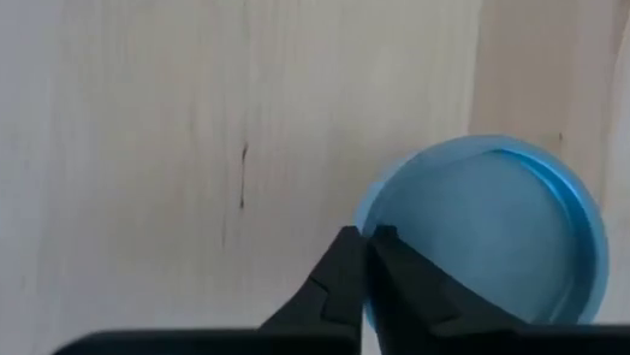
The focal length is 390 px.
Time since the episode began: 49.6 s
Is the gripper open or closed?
Closed, or nearly so.
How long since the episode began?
It has been 49.6 s since the episode began.
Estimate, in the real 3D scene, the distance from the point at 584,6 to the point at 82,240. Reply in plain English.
Taking depth into account, the point at 584,6 and the point at 82,240 are 17.8 cm apart.
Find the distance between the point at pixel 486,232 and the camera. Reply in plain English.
From the viewpoint of this photo, the point at pixel 486,232 is 11.2 cm away.
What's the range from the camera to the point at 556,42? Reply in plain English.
From the viewpoint of this photo, the point at 556,42 is 12.1 cm away.
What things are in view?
A round blue dish or lid, a pale wooden surface and the black gripper fingers.
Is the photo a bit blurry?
Yes, it is.
